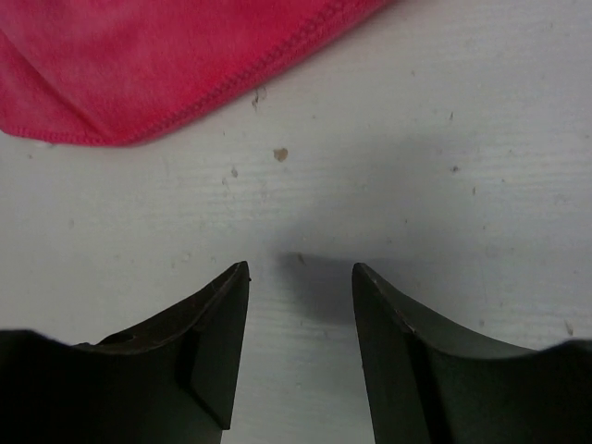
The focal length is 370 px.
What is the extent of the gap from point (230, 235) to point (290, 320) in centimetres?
4.8

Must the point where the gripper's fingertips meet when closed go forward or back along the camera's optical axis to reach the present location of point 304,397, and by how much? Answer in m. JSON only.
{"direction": "forward", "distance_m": 0.020}

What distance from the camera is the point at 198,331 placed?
80 mm

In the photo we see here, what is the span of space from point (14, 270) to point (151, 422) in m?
0.21

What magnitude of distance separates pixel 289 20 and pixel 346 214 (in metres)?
0.08

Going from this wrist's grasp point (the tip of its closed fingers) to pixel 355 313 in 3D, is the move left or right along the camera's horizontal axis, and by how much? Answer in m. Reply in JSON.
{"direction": "right", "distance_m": 0.022}

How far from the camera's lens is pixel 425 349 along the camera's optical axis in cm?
6.3

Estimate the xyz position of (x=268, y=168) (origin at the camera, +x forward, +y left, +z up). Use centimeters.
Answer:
(16.1, 1.5, 2.6)

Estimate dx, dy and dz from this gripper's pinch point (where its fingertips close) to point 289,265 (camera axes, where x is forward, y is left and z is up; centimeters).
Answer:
(1.4, 0.5, 0.1)

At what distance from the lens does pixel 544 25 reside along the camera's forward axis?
0.411ft

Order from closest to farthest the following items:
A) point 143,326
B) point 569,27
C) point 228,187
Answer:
point 143,326 → point 569,27 → point 228,187

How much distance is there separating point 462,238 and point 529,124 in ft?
0.15

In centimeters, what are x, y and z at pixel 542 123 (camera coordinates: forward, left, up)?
(12.9, -8.6, 3.7)

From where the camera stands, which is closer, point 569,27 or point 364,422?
point 569,27

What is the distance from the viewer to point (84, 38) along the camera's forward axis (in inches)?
6.85

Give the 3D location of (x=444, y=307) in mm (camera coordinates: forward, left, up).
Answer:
(147, -57, -32)

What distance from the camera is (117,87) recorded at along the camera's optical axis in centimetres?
17.3

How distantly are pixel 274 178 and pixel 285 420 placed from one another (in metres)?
0.12

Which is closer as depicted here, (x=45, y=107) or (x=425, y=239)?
(x=425, y=239)

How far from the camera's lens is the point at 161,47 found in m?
0.17

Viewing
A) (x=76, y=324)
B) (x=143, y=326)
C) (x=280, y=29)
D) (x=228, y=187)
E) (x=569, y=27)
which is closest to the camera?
(x=143, y=326)

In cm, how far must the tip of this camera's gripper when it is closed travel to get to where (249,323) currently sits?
4.4

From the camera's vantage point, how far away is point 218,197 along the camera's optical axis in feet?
0.56

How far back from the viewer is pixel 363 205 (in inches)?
5.95

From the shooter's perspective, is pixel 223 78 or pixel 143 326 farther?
pixel 223 78

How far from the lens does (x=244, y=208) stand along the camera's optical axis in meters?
0.17

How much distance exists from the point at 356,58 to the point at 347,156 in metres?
0.04
